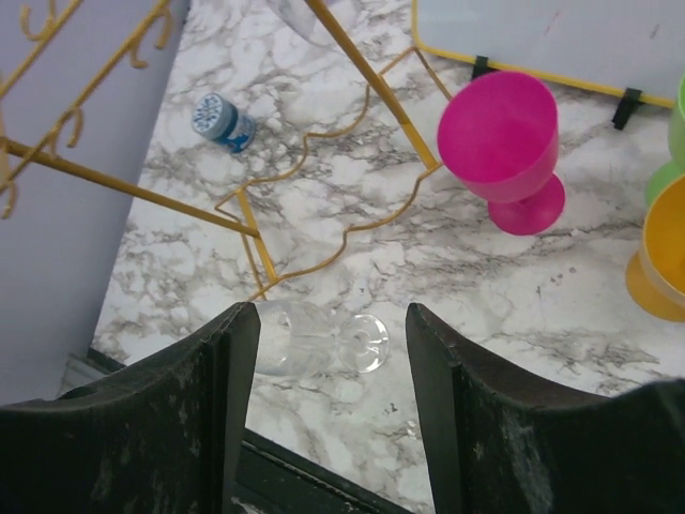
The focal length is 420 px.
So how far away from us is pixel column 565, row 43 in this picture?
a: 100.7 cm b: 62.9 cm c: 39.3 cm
c
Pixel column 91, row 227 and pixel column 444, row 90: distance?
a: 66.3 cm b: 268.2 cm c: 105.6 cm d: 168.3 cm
a
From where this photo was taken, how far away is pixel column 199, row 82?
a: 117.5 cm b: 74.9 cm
b
